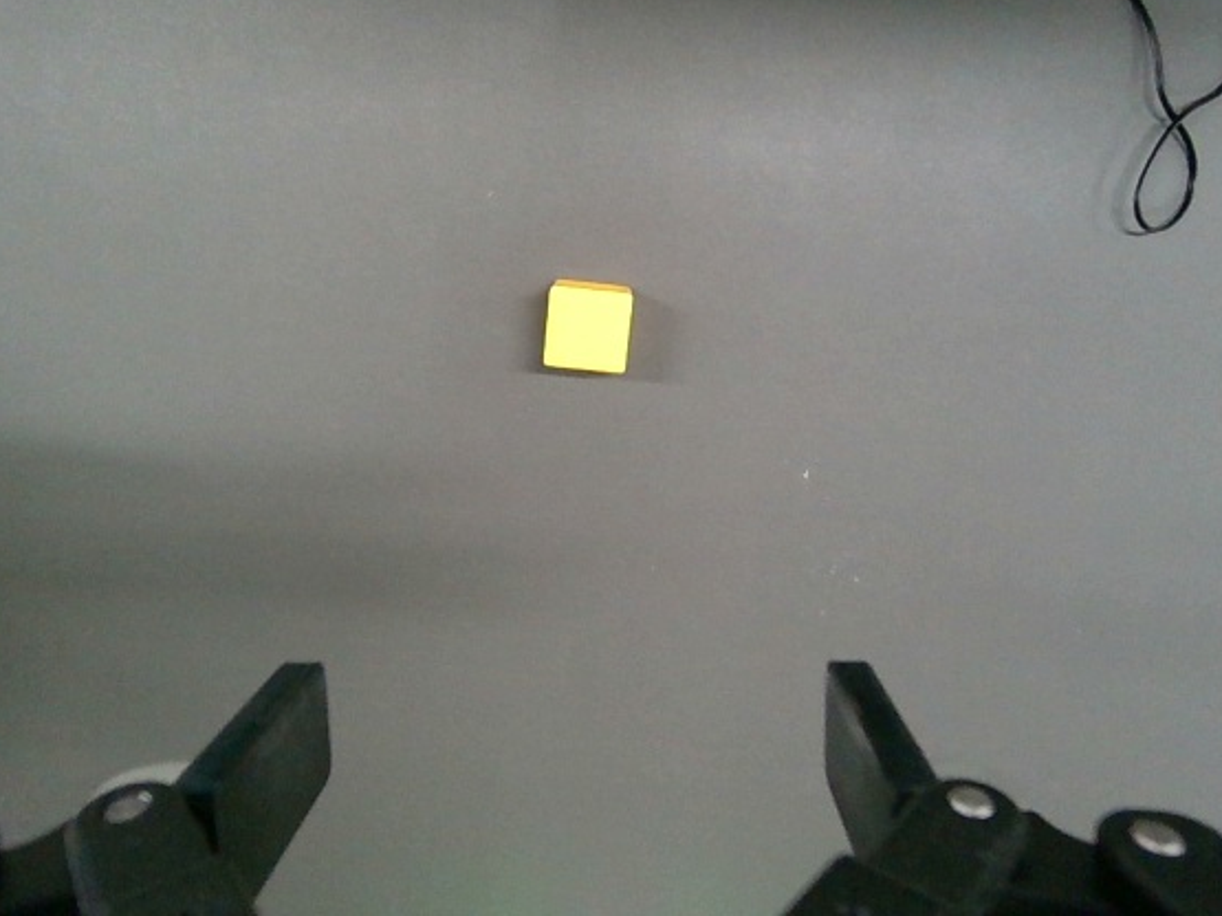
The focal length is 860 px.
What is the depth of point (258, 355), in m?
0.567
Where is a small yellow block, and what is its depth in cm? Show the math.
Position in the image: (588, 311)
Edge pixels: (584, 371), (592, 283)
Apparent size = √((592 - 584)² + (371 - 283)²) = 88 px
True size ≈ 5.4 cm
Distance from the camera = focal length · true size / apparent size = 860 · 5.4 / 88 = 52.8 cm
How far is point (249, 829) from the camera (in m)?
0.121
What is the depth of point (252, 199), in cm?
54.9
